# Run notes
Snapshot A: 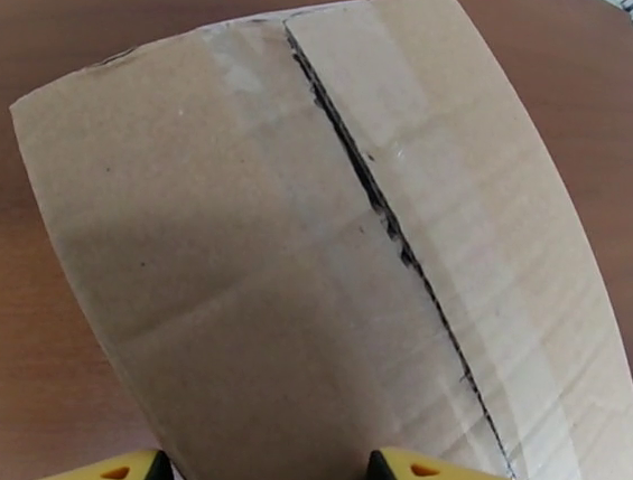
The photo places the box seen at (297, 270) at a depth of 9.5cm.
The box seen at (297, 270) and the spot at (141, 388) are 3.9cm apart.
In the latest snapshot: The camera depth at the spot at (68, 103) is 8.4cm.
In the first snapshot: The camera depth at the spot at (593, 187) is 37.4cm.
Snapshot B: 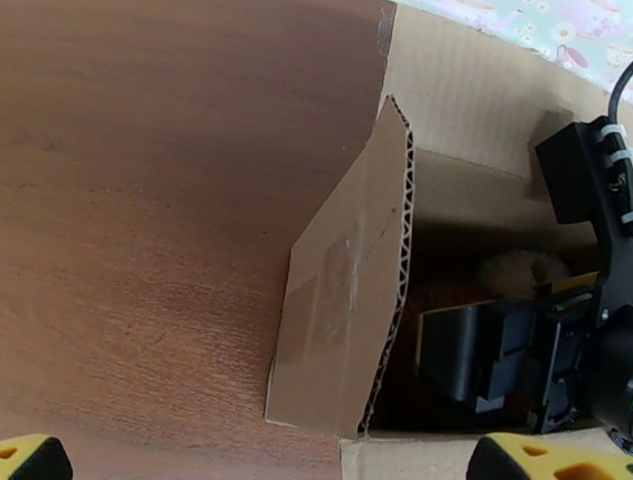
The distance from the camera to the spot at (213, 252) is 34.2cm.
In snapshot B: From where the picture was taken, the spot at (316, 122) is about 40.3cm away.
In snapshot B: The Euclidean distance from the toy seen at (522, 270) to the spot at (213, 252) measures 22.3cm.
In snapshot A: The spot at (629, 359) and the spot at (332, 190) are 41.8cm apart.
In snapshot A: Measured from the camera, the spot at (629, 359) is 36.3cm away.
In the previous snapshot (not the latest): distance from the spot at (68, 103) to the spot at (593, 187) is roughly 42.2cm
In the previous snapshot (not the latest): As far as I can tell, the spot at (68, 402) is 21.4cm from the camera.
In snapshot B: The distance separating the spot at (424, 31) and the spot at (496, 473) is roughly 19.0cm.
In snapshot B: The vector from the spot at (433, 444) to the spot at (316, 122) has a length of 29.7cm.
